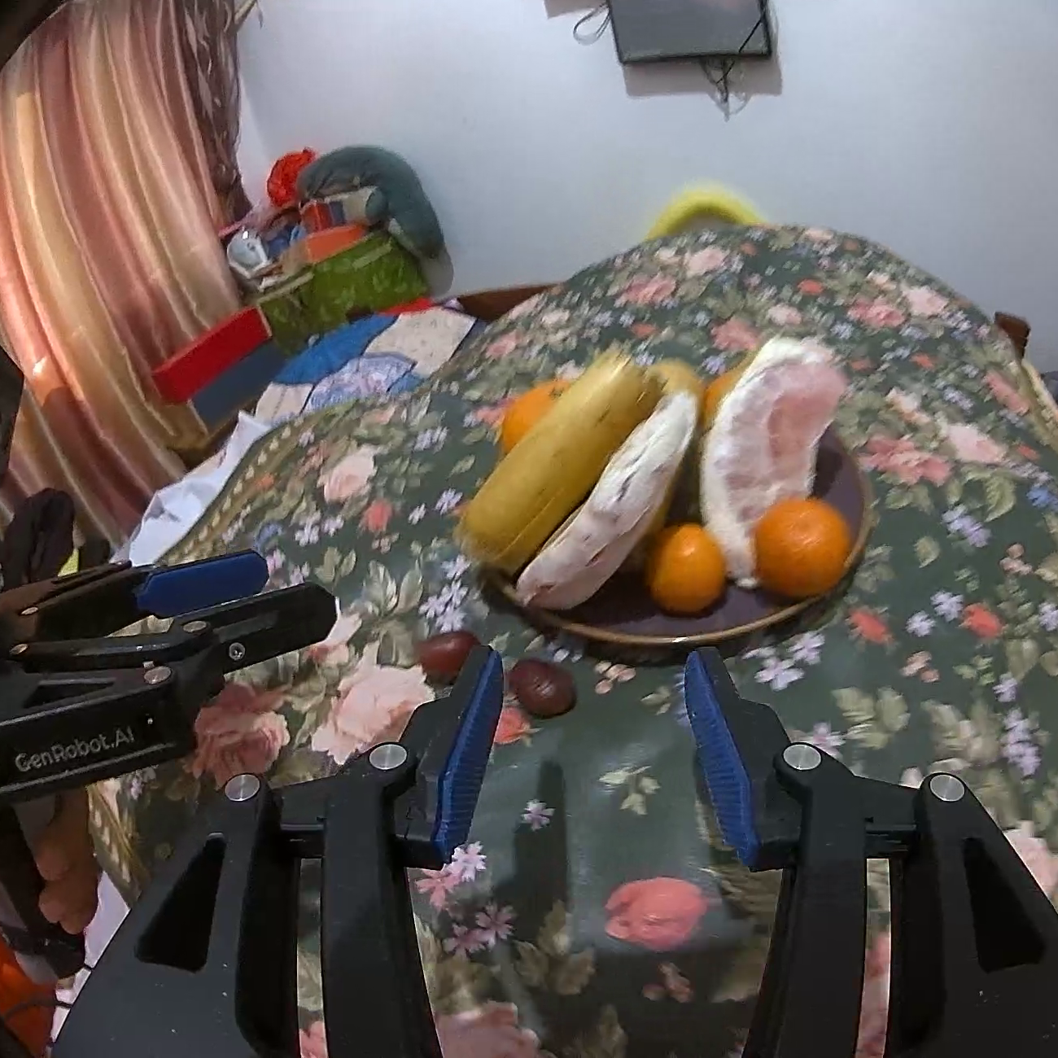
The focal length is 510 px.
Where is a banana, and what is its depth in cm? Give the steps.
Position in the image: (553, 468)
Opposite edges: (472, 558), (642, 368)
Size in pixels = √((642 - 472)² + (558 - 368)²) = 255 px
Real size ≈ 10.4 cm
Distance from the camera = focal length × real size / size in pixels = 510 × 10.4 / 255 = 20.8 cm
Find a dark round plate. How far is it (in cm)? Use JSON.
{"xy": [620, 615], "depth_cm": 19.8}
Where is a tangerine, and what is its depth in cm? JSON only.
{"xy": [801, 538], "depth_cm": 16.8}
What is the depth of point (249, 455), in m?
0.406
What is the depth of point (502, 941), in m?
0.116
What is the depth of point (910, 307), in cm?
41.9
